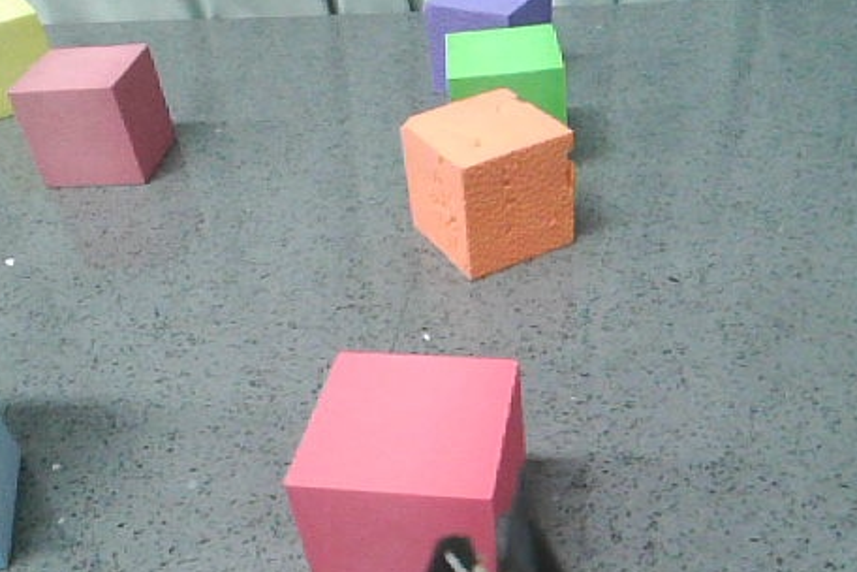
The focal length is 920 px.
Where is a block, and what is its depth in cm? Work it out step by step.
Pixel: (91, 108)
Edge pixels: (19, 121), (167, 111)
Size in the image = √((167 - 19)² + (121 - 111)²) = 148 px
True size ≈ 8.3 cm
Depth = focal length · true size / size in the image = 920 · 8.3 / 148 = 51.6 cm
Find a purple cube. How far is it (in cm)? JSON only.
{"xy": [483, 0], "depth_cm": 56.4}
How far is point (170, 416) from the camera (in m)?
0.385
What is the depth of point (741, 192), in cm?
48.6
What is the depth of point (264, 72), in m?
0.659
